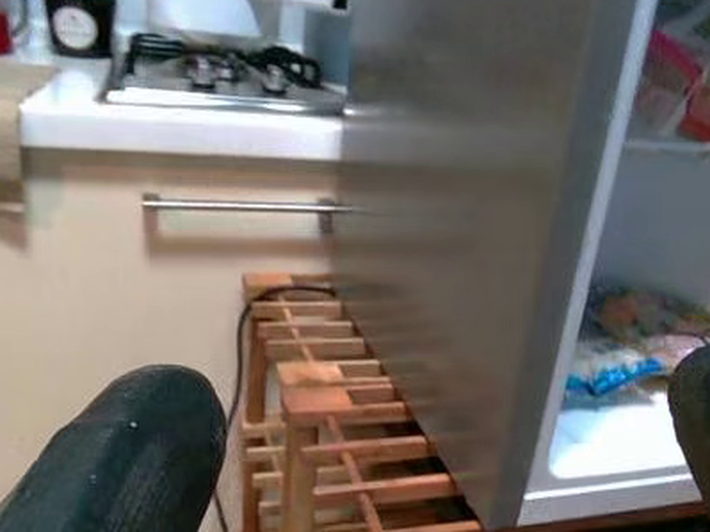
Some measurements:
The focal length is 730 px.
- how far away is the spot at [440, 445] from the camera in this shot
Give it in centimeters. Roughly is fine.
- approx. 49 centimeters
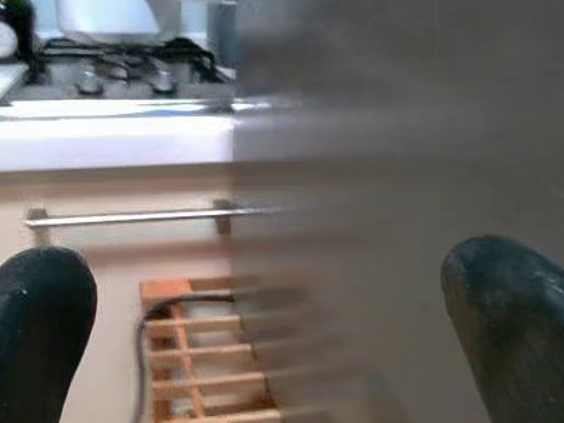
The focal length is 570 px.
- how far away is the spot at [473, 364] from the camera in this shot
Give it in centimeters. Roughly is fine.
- approx. 10 centimeters
